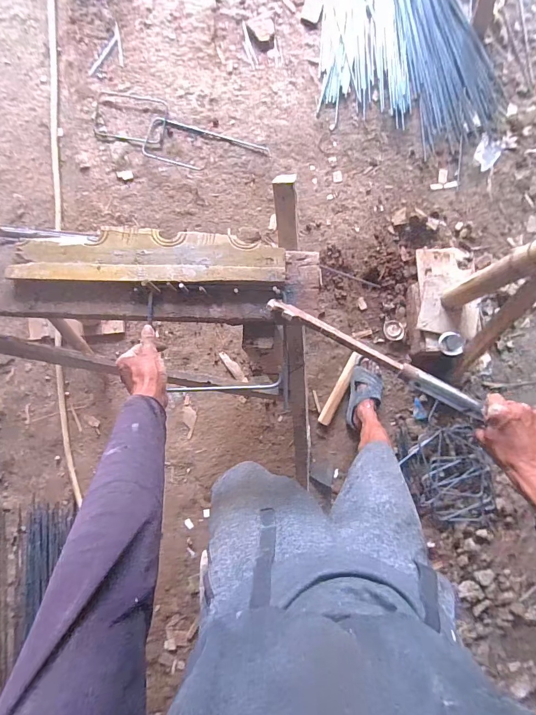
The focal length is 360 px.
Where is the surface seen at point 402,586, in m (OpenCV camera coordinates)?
(0.166, 0.282, 0.446)

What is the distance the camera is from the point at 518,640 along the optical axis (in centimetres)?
144.7

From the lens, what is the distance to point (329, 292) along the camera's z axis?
4.513ft

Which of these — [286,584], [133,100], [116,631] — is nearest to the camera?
[116,631]

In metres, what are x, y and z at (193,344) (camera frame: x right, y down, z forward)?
(-0.287, -0.051, 1.385)

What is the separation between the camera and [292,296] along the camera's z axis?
59.1 centimetres

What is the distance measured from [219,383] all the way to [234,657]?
66.2cm

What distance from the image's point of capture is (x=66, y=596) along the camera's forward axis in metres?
0.29

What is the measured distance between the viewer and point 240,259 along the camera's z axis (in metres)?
0.58

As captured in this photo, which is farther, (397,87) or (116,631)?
(397,87)

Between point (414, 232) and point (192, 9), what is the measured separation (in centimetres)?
121.7

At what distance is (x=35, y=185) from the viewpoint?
1.41 metres

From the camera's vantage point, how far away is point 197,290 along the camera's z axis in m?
0.58

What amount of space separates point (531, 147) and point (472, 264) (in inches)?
22.13

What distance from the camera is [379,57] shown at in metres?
1.46

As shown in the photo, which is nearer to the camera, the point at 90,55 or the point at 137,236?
the point at 137,236

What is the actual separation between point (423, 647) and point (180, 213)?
1.44m

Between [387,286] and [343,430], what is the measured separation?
1.884 ft

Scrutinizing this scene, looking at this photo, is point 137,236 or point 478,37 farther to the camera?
point 478,37

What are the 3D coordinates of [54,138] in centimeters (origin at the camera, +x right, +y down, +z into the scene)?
(-83.2, -85.1, 140.8)

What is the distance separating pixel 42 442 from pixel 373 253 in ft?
4.98

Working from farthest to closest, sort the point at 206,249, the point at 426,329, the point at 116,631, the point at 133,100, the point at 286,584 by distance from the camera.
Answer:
the point at 133,100, the point at 426,329, the point at 206,249, the point at 286,584, the point at 116,631

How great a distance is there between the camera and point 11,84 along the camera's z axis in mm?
1421
